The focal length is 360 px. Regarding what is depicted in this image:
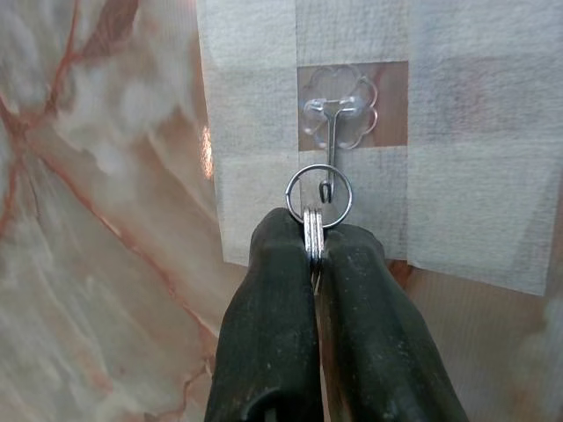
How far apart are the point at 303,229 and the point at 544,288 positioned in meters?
0.062

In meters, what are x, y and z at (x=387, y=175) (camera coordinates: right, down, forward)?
(0.027, -0.010, 0.095)

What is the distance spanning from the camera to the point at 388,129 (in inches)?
3.61

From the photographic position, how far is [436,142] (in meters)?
0.088

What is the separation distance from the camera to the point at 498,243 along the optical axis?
0.286ft

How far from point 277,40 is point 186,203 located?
0.211ft

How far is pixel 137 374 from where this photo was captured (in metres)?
0.176

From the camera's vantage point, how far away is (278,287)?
67 mm

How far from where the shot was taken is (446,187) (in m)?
0.089

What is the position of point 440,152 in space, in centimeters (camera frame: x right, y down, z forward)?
(3.8, -1.4, 8.8)

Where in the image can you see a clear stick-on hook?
(339, 119)

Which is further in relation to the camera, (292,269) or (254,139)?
(254,139)

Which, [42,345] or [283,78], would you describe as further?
[42,345]

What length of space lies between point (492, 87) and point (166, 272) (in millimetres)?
127

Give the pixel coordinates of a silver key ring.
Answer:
[351,195]

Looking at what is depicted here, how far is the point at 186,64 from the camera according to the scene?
11.2 centimetres

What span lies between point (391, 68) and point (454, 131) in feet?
0.071

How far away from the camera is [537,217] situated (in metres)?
0.082

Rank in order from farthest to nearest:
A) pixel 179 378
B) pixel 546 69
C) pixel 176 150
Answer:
pixel 179 378 → pixel 176 150 → pixel 546 69
